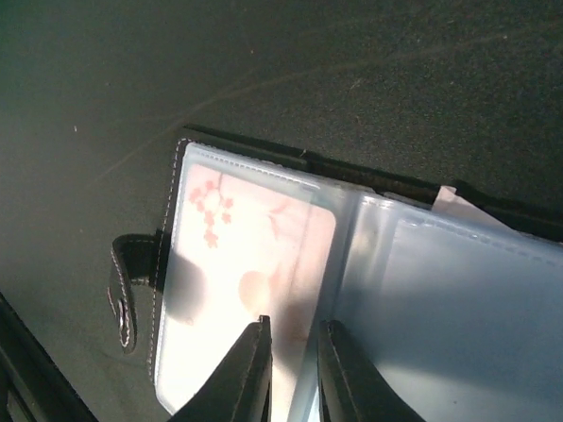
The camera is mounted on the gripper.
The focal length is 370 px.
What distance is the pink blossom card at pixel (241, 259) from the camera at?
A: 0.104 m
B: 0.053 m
A

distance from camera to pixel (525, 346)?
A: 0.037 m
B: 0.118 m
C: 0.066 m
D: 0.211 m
C

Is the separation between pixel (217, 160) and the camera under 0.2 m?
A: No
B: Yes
B

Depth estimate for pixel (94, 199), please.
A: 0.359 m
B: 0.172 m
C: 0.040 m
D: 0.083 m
B

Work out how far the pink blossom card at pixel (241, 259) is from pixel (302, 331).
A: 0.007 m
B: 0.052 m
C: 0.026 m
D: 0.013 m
C

